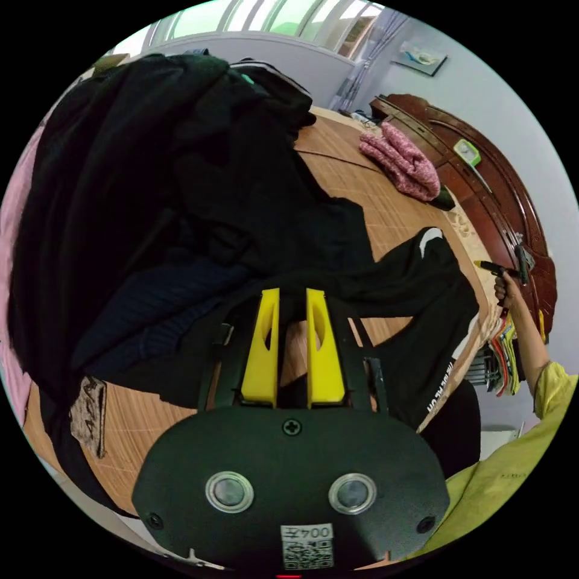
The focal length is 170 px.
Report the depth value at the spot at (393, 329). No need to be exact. 15in.
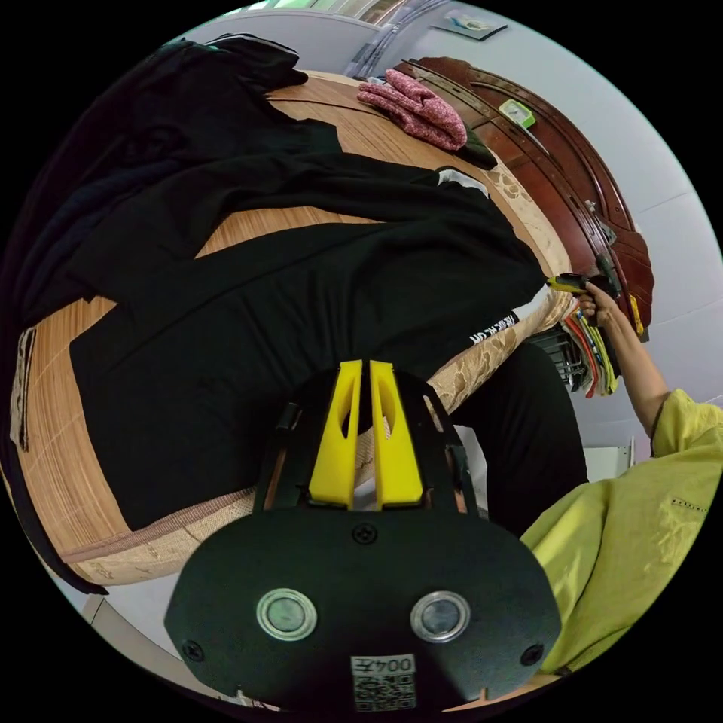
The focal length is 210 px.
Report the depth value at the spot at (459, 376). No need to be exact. 11in.
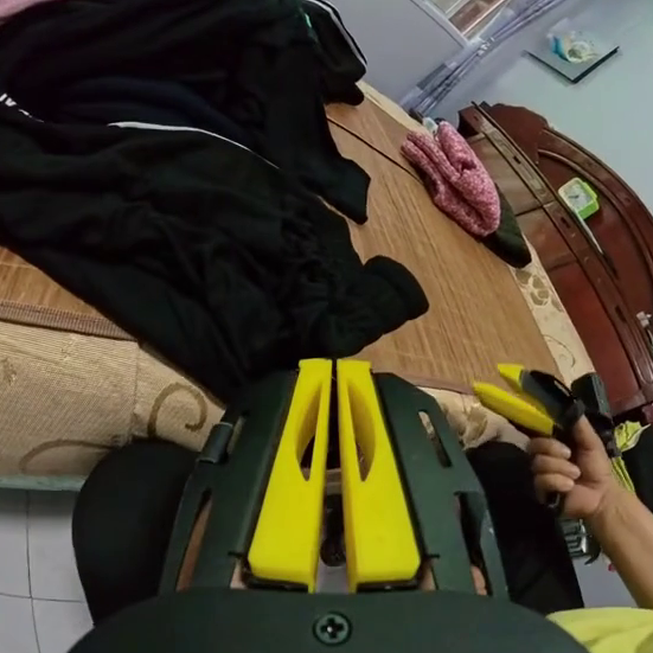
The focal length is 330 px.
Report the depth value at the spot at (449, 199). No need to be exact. 53in.
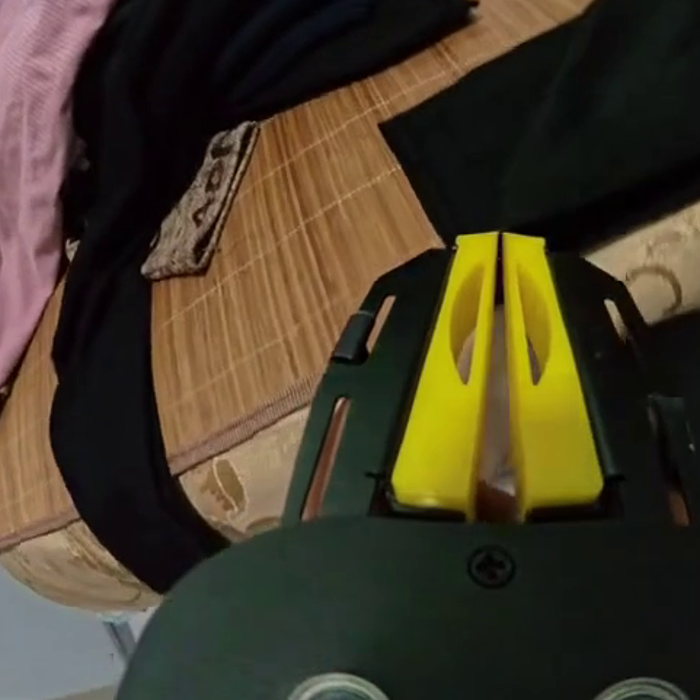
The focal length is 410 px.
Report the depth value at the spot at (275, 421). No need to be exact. 15in.
